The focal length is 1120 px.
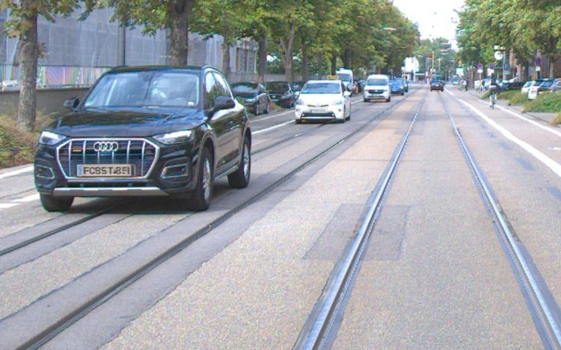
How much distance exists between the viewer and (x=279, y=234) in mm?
11223

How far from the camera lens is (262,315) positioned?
7.42 metres

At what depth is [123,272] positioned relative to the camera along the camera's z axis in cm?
917

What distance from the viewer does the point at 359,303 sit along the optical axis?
774 centimetres

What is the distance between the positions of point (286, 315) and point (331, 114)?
32.7 metres

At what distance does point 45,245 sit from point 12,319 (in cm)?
335

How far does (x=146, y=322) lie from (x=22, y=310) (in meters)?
0.94

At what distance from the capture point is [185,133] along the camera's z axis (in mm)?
13408

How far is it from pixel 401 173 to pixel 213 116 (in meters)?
5.26

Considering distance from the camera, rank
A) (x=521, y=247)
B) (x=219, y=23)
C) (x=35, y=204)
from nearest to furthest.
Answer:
(x=521, y=247) → (x=35, y=204) → (x=219, y=23)

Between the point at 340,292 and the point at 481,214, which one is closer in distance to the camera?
the point at 340,292

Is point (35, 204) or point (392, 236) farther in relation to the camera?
point (35, 204)

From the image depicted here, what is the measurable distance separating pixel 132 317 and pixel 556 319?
8.91 feet

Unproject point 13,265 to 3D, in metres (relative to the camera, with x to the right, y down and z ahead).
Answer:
(-2.13, 0.69, 9.57)

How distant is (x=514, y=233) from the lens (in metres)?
11.2

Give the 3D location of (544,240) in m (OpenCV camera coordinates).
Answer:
(2.54, 0.62, 10.71)

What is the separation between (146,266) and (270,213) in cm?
362

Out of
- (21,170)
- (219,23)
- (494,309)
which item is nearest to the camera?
(494,309)

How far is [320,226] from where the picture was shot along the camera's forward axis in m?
11.7

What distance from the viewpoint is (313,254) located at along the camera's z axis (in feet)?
32.8

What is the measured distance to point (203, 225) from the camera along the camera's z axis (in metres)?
11.9

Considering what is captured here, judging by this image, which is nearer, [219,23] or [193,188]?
[193,188]

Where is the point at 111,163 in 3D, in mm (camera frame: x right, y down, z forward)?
(-1905, -132, 13262)
